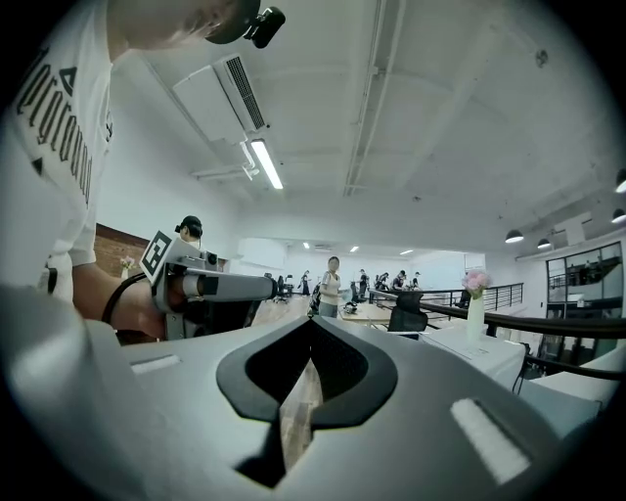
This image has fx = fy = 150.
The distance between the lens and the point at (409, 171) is 2.64 metres.
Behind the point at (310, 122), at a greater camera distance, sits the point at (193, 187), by 0.33 metres.
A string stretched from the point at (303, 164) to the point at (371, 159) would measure 1.38 metres.
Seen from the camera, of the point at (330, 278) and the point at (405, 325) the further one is the point at (330, 278).
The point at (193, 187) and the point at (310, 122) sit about 2.35 metres from each other.
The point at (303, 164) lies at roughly 2.81 metres from the camera.
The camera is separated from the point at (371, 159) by 2.62 metres.
